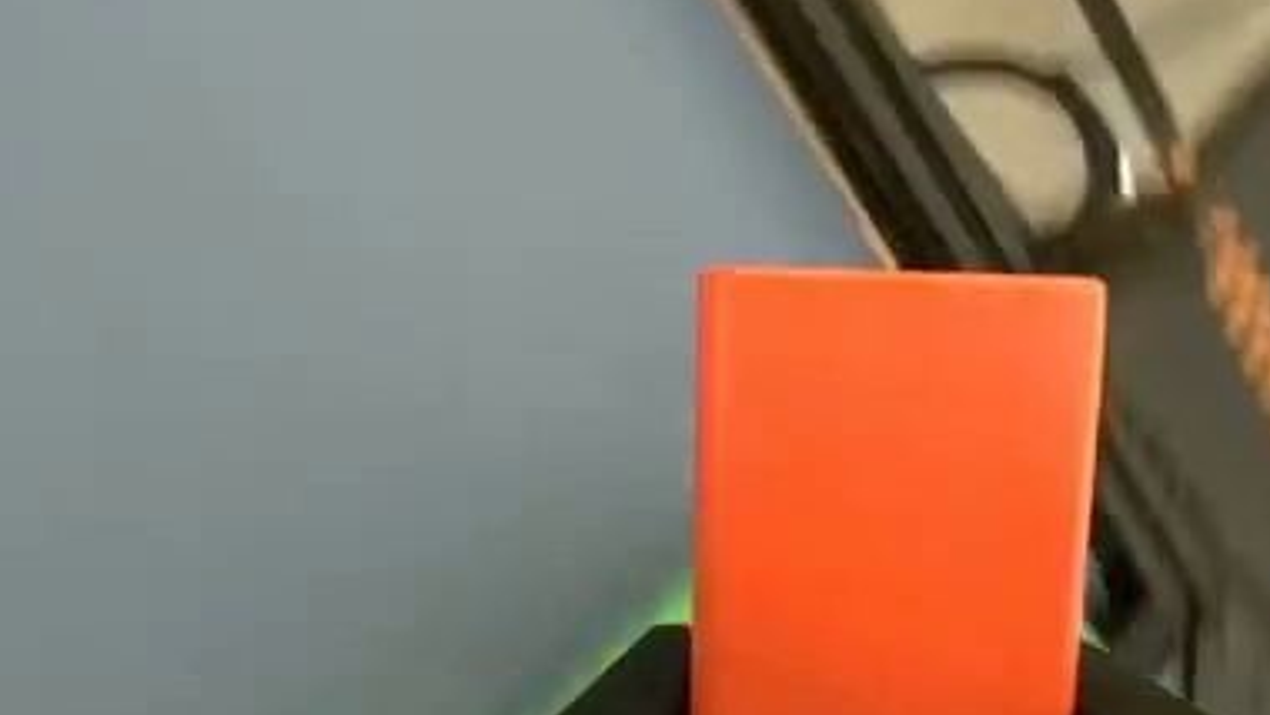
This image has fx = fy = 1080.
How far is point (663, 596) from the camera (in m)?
0.227
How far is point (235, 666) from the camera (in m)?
0.189
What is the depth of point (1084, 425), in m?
0.082
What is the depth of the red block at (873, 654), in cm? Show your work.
Physical size: about 3.0 cm
Edges: (694, 648), (1078, 661)
Size in pixels = sqrt((1078 - 694)^2 + (661 - 648)^2) = 384 px
Distance = focal length * physical size / size in pixels = 1080 * 3.0 / 384 = 8.4 cm
